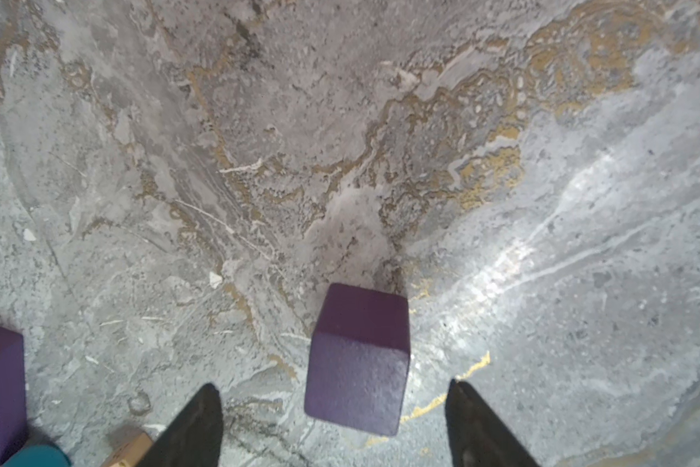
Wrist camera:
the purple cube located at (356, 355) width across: 3.0 centimeters
